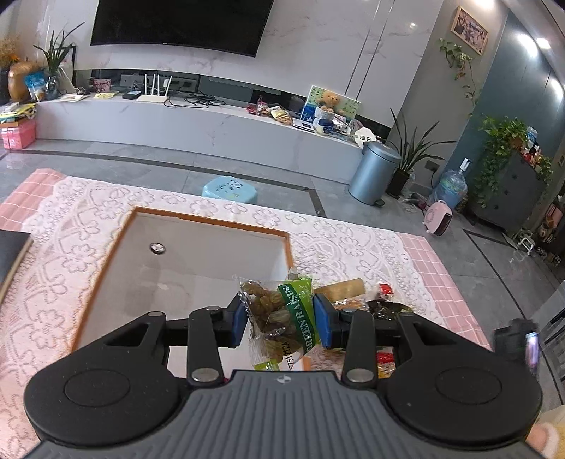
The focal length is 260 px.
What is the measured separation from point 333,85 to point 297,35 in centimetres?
44.6

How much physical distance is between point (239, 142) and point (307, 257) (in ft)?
4.212

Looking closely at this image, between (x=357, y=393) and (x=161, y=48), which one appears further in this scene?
(x=161, y=48)

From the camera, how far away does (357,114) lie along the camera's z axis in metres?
1.755

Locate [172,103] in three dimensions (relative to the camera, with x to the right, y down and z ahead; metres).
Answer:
(-0.673, -0.807, 1.359)

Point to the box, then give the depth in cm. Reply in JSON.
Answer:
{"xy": [212, 222], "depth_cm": 32.5}

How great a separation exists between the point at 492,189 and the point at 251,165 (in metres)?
2.326

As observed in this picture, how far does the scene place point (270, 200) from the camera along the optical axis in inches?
55.00

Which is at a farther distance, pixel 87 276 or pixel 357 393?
pixel 87 276

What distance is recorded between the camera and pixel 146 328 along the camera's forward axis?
84mm

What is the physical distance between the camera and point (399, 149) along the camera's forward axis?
1919mm

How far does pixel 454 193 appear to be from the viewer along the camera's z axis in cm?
200.0

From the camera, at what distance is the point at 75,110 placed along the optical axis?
1.186 metres

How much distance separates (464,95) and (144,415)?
101.97 inches

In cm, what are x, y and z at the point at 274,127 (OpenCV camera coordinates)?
(-5.4, -67.2, 153.8)

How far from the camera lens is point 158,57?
1.304m

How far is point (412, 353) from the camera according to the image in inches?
2.58

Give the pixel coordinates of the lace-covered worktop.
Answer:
[71,226]

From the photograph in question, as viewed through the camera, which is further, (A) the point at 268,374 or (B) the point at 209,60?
(B) the point at 209,60

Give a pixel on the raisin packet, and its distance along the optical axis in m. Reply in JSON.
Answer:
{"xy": [283, 318], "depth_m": 0.133}
